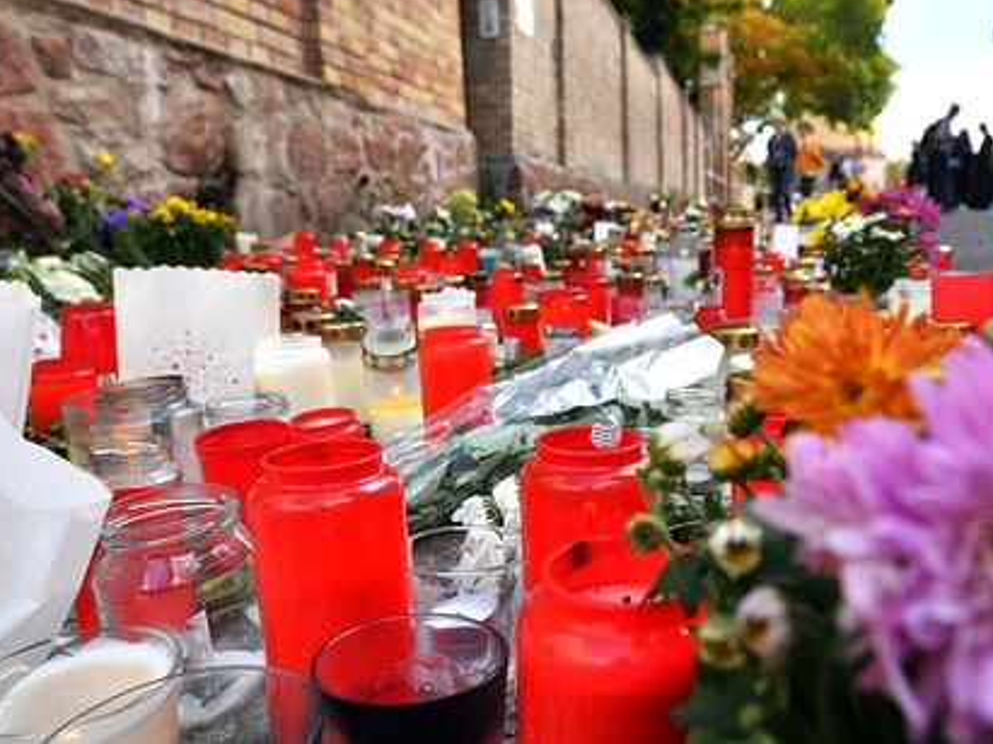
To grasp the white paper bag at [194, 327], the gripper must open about 10.5 cm.
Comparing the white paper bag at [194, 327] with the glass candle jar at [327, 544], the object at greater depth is the white paper bag.
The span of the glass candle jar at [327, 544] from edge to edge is 7.8 cm.
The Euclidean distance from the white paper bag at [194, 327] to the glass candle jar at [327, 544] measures 38.9 cm.
